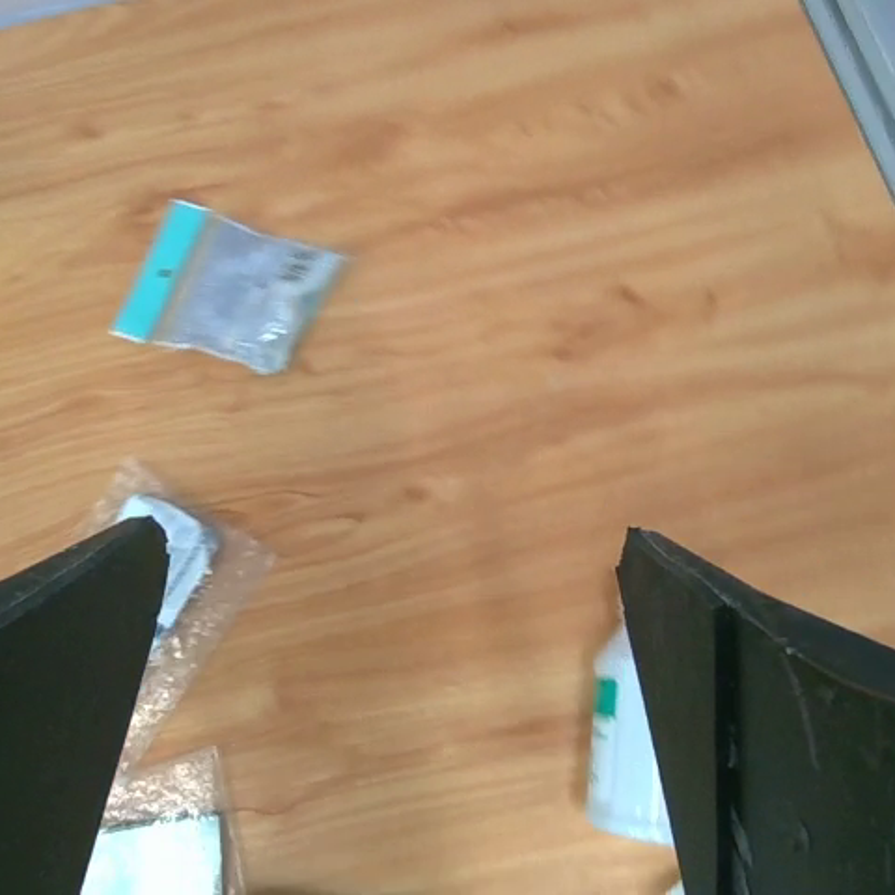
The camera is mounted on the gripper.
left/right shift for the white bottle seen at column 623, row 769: 8.1 cm to the right
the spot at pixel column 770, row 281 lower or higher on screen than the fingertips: Higher
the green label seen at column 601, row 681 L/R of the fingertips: Right
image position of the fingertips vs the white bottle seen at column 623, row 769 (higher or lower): Higher
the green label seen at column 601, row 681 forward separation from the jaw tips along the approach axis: 4.7 cm
